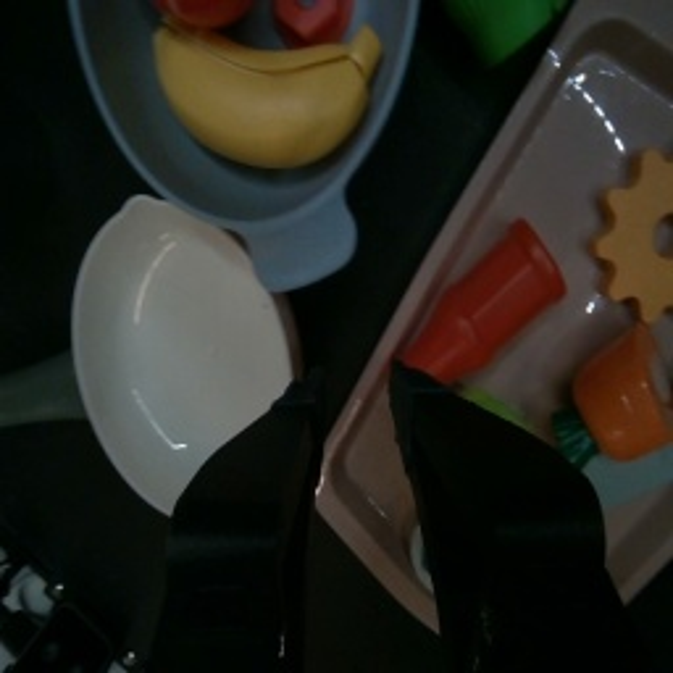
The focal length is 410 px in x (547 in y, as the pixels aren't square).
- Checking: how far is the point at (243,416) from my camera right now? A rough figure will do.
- It's 19 centimetres away.
